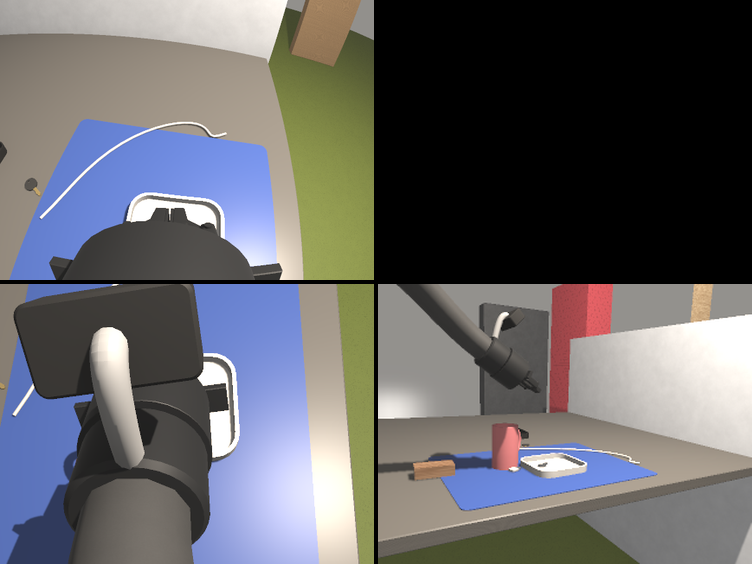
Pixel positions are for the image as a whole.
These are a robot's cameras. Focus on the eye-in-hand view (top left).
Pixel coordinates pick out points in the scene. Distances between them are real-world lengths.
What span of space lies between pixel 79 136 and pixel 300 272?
456 millimetres

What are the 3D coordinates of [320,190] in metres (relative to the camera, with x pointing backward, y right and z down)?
(-1.138, 0.723, 0.275)

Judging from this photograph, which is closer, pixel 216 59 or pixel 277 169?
pixel 277 169

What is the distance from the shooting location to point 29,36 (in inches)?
28.70

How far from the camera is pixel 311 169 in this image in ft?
4.04

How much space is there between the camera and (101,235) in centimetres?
7.5

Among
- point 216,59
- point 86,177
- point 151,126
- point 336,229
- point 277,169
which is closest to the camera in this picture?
point 86,177

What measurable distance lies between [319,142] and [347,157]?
23.5cm

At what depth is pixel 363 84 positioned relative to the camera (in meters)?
2.09

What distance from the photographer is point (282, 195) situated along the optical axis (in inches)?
15.47

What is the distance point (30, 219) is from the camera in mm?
309

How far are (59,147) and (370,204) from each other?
153.3cm

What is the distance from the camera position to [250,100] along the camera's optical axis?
56.6cm

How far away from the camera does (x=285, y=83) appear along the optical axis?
180.2cm

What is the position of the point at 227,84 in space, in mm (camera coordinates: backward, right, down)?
(-601, 105, -144)

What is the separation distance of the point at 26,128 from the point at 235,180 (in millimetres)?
438
